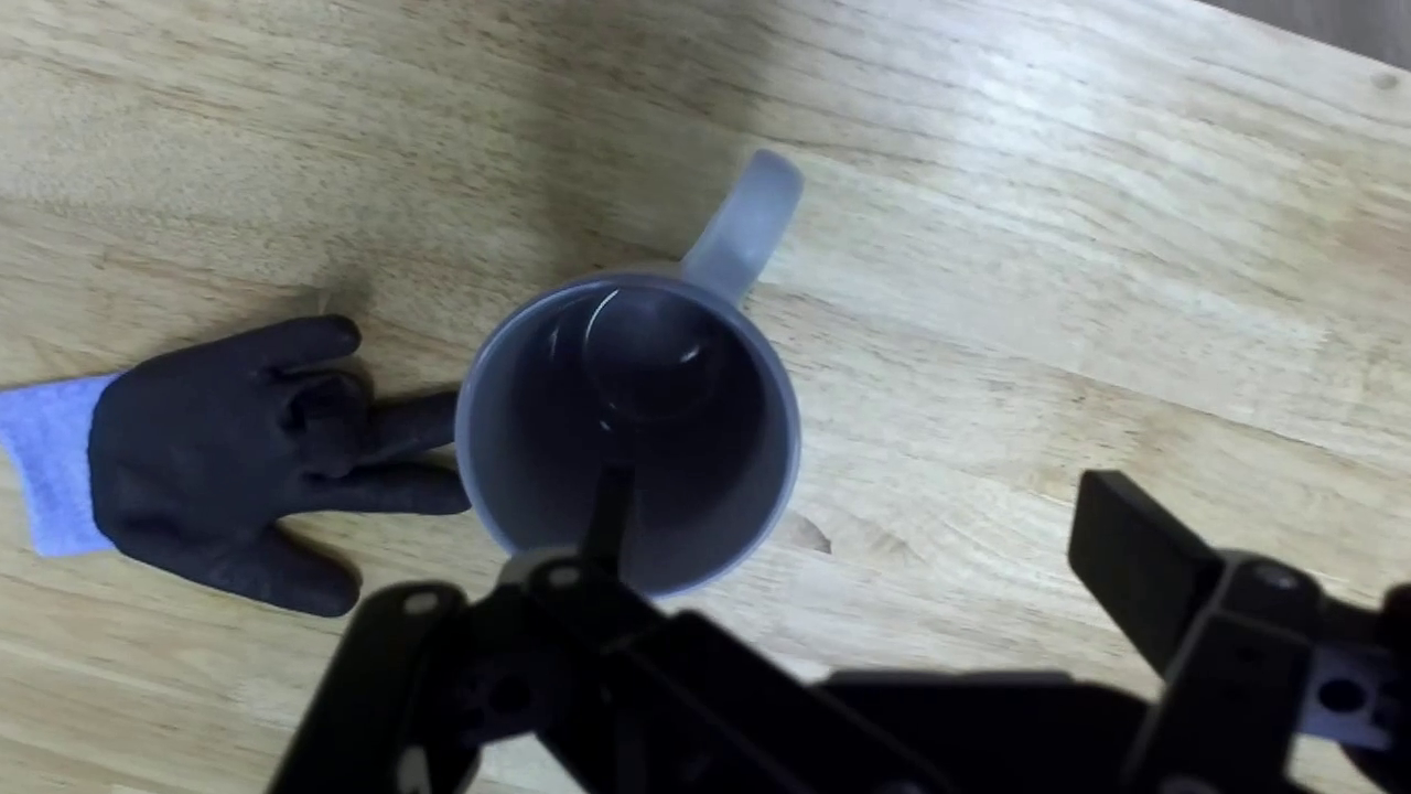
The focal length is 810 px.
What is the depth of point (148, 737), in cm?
37.0
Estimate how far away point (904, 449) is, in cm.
33.2
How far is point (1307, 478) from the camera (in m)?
0.336
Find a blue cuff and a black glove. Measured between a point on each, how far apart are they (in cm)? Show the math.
Blue cuff: at (62, 463), depth ≈ 32.7 cm
Black glove: at (205, 451), depth ≈ 31.4 cm
Difference in the image plane ≈ 6.6 cm
Depth difference = 32.7 - 31.4 = 1.3 cm
Total distance = sqrt(difference in the image plane^2 + depth difference^2) = sqrt(6.6^2 + 1.3^2) = 6.7 cm
